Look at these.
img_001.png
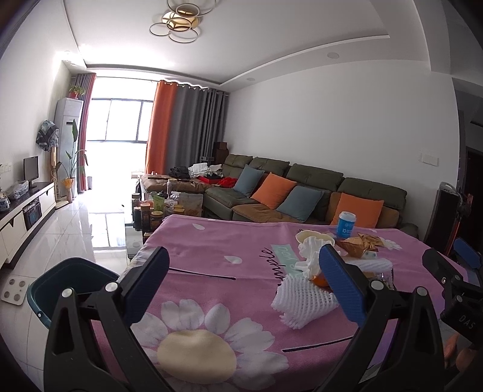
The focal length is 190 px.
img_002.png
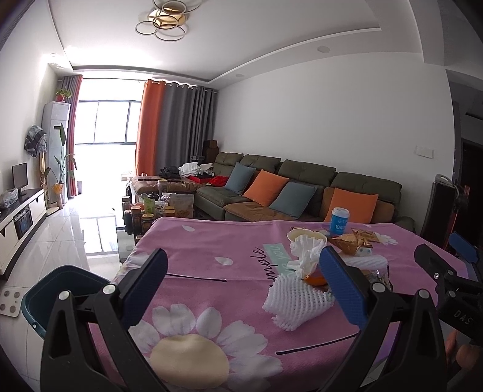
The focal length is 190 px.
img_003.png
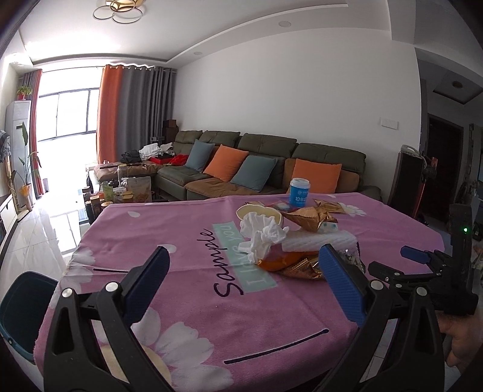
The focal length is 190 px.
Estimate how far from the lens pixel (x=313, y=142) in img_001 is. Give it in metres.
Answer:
2.20 m
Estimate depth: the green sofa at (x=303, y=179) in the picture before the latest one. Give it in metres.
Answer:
1.95 m
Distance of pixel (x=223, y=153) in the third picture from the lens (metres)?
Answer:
2.09 m
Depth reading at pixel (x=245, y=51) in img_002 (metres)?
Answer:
2.19 m
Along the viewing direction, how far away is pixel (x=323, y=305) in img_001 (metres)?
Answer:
0.21 m
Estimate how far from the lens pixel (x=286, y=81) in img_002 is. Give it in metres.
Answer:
2.39 m
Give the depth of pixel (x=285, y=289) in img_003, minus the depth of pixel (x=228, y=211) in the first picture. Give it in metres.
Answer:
-1.81 m
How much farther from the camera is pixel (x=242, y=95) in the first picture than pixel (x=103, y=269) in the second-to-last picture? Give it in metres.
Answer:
2.35 m
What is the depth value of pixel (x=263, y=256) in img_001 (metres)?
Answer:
0.37 m
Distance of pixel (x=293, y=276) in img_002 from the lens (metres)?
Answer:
0.31 m
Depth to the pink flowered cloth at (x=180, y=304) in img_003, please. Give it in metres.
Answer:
0.18 m
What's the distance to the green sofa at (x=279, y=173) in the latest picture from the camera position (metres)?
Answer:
1.77 m
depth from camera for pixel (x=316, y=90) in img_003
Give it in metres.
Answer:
1.67 m
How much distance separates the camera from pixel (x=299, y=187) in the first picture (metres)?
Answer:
1.91 m
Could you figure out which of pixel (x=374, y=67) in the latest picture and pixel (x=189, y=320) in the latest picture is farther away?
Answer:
Pixel (x=374, y=67) in the latest picture
